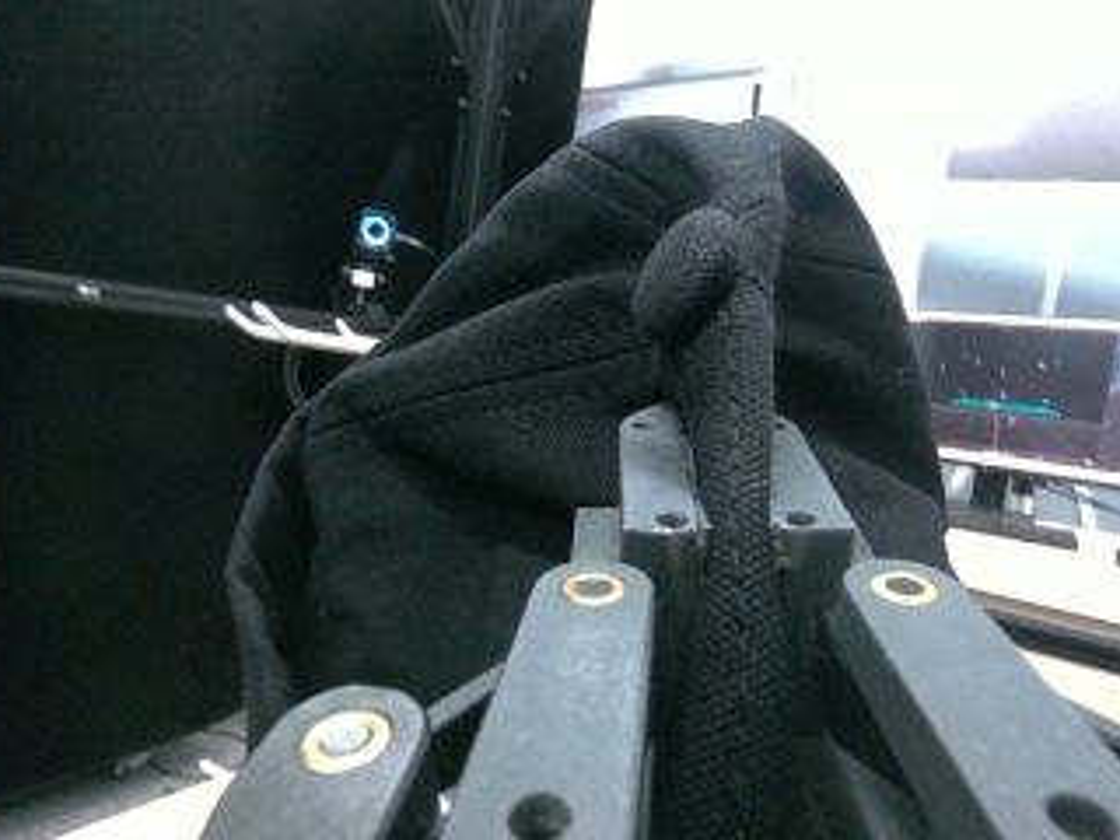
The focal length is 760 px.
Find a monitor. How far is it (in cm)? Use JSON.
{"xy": [1041, 383], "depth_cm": 163.8}
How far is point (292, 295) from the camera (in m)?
1.418
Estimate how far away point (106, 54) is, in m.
1.093
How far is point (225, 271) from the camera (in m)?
1.299
